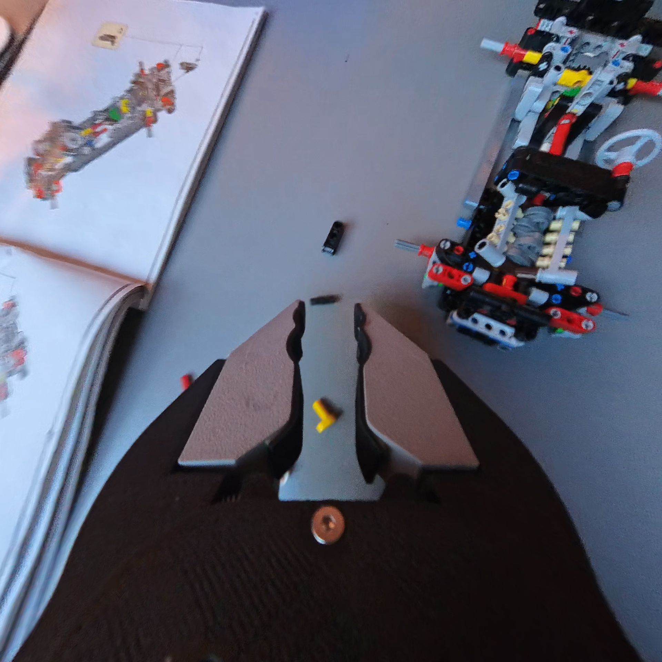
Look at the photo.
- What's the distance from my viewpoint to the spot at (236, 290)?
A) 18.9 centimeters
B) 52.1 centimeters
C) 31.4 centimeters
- A
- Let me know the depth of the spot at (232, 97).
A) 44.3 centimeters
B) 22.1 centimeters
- B
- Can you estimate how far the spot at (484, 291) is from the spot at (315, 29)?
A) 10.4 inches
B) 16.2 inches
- A
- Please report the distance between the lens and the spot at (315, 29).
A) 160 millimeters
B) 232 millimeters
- B
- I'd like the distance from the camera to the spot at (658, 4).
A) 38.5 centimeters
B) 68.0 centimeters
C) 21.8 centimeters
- C
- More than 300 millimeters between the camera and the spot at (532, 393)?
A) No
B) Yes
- A
